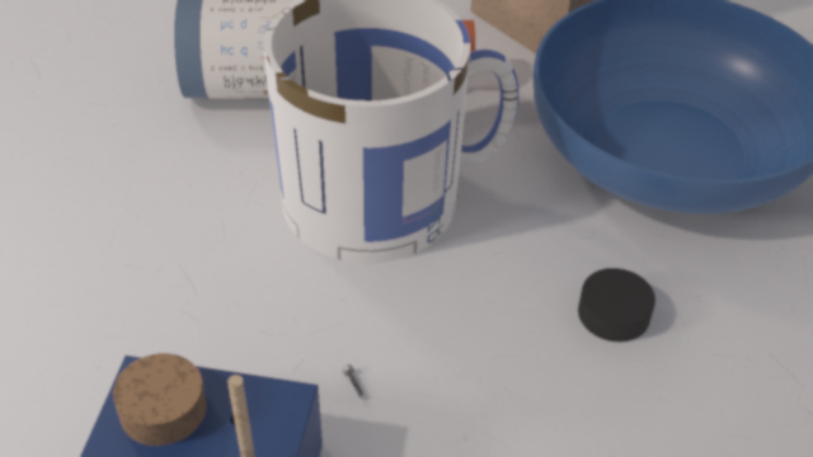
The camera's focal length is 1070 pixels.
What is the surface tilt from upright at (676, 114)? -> 90°
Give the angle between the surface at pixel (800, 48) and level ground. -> 86°
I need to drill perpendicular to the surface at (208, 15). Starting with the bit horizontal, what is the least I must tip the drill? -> 71°
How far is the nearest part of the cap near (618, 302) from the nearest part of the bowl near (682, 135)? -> 3.8 cm
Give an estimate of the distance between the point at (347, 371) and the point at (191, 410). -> 10.0 cm
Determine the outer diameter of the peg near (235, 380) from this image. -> 0.5 cm
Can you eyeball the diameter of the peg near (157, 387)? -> 3.5 cm
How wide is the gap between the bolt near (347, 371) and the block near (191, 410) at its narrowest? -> 2.8 cm
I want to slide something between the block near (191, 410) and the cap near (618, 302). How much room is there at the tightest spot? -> 14.3 cm
